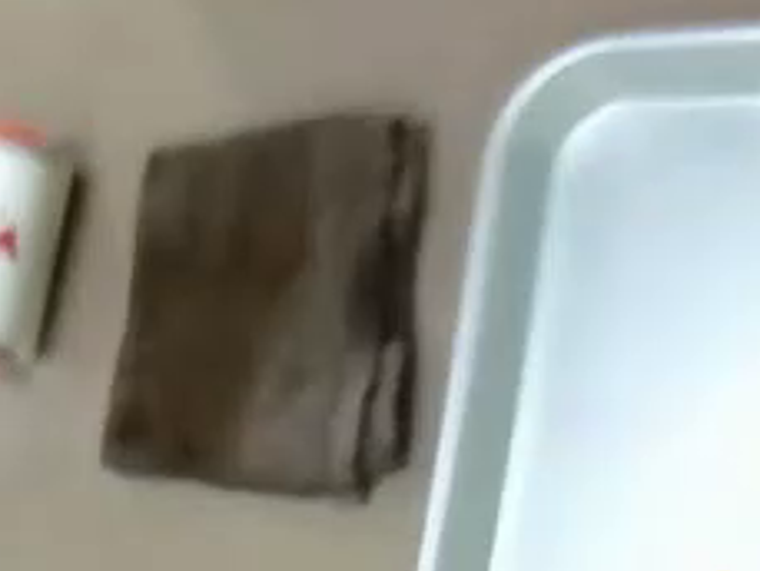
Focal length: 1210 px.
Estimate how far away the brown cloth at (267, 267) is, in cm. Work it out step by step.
Actual size ≈ 16.3 cm
Edge pixels: (254, 488), (276, 127)
Apparent size = √((276 − 254)² + (488 − 127)²) = 362 px
Depth = focal length × actual size / apparent size = 1210 × 16.3 / 362 = 54.5 cm
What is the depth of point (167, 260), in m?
0.57
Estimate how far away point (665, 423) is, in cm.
41.3
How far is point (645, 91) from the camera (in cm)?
43.2
